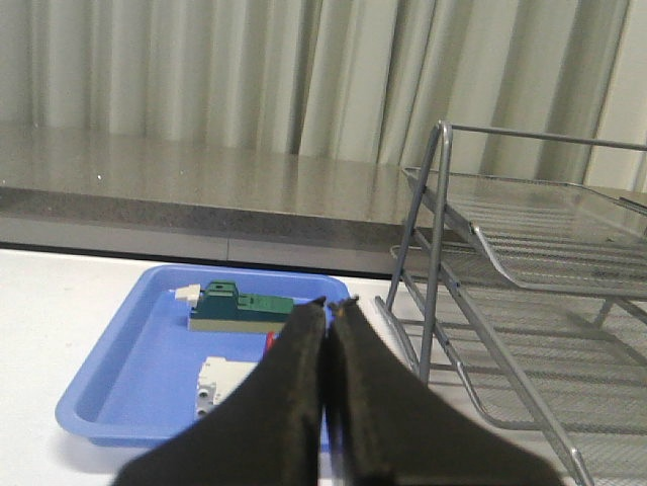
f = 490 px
Q: What's the camera depth reading for the spot at pixel (559,270), in mm?
A: Roughly 436 millimetres
Q: So how far away from us is the spot at pixel (2,99) in this picture, in mm?
A: Roughly 1194 millimetres
Q: Based on this photo, what's the distance between the spot at pixel (118,237) and the spot at pixel (585,382), in mm?
A: Roughly 627 millimetres
Q: Pick the nearer of the spot at pixel (131,333) and the spot at pixel (249,86).
A: The spot at pixel (131,333)
Q: From the spot at pixel (2,99), how far is the spot at pixel (250,205), in mm?
A: Roughly 834 millimetres
